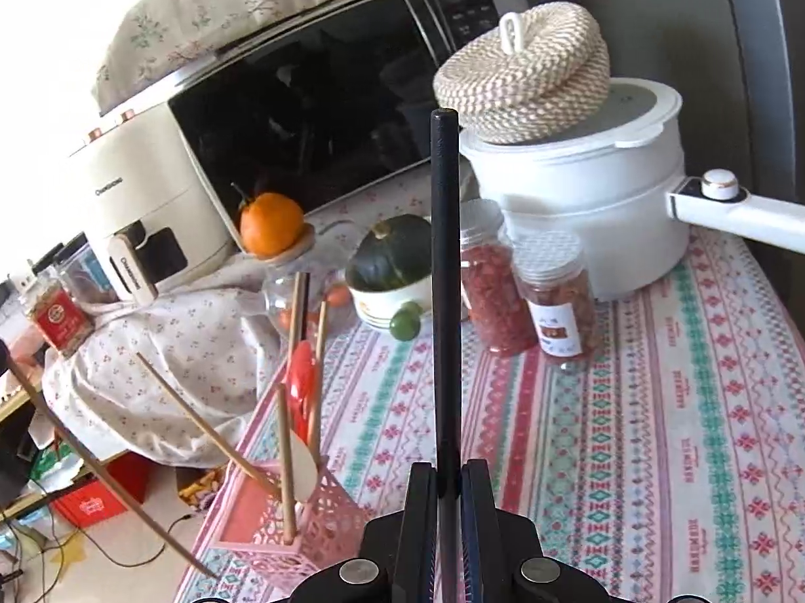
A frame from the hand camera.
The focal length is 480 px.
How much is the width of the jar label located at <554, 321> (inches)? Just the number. 1.5
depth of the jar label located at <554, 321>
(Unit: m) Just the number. 0.399
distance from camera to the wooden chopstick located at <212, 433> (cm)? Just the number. 32.1
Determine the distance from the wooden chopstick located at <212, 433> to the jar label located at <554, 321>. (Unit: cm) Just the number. 28.9
